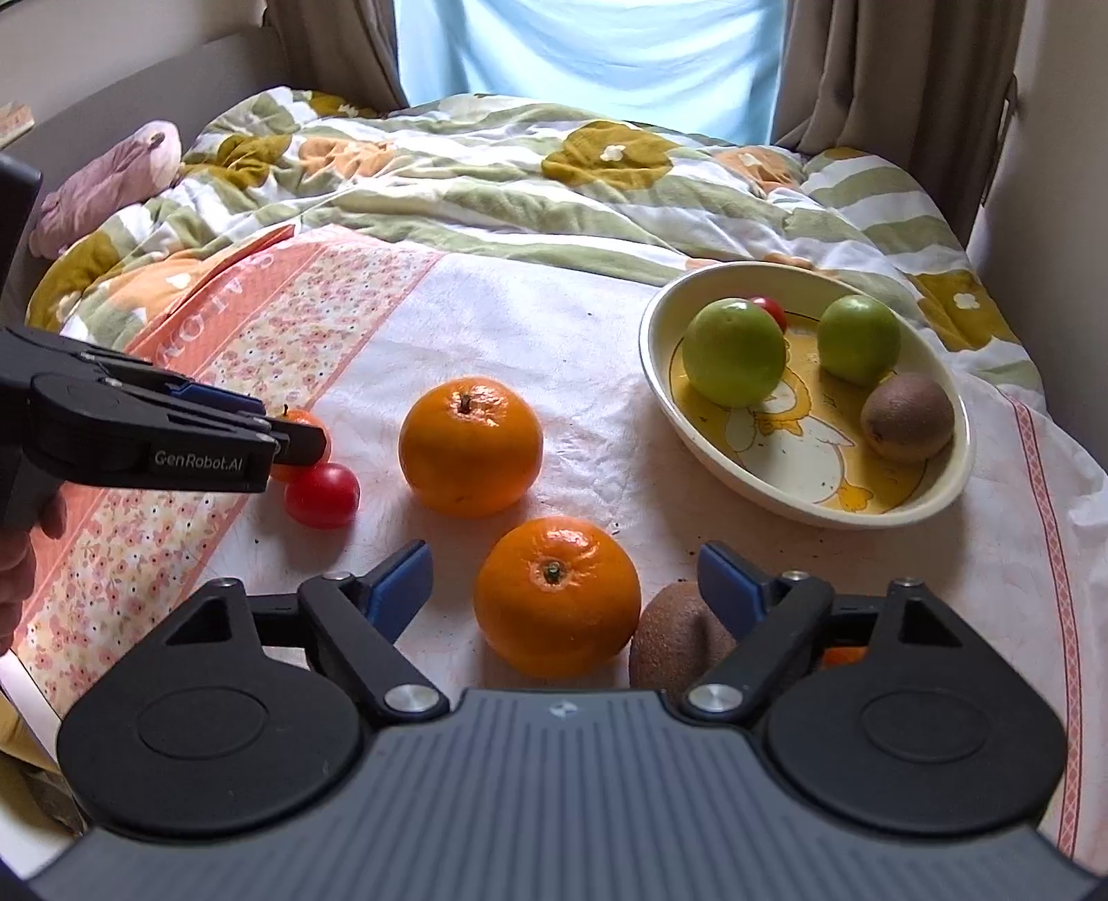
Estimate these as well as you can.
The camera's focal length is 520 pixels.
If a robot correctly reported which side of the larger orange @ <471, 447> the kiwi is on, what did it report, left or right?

right

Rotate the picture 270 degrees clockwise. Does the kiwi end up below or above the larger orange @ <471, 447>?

above

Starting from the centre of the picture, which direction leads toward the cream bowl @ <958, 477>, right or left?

right

